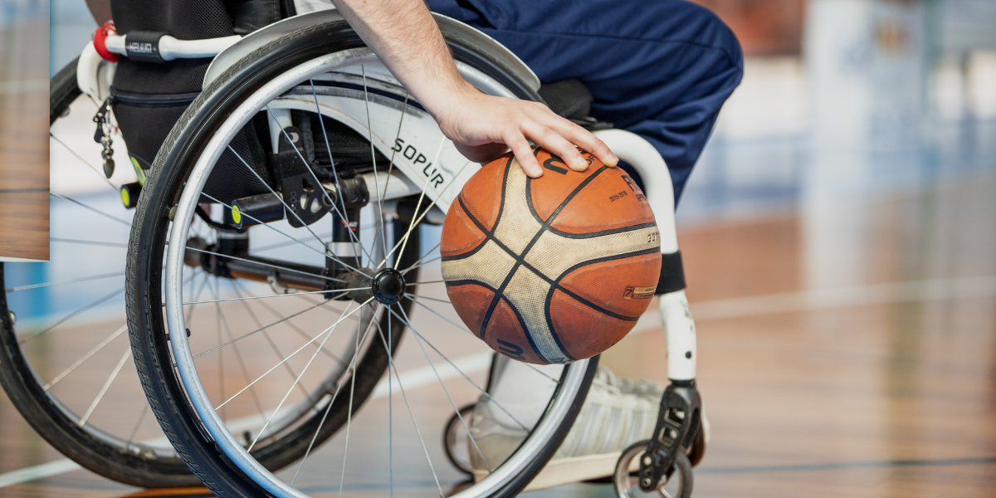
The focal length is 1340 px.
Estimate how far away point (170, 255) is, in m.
1.40
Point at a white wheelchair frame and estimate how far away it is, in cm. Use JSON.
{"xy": [614, 139], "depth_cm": 168.8}
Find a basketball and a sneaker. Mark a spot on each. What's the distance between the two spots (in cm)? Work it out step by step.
Basketball: pixel (551, 258), depth ≈ 140.8 cm
Sneaker: pixel (583, 439), depth ≈ 180.0 cm
Gap across the image ≈ 25.4 cm
Depth gap = 180.0 - 140.8 = 39.2 cm
Straight-line distance = √(gap across the image² + depth gap²) = √(25.4² + 39.2²) = 46.7 cm
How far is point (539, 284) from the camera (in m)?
1.42
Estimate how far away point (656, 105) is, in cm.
175.4
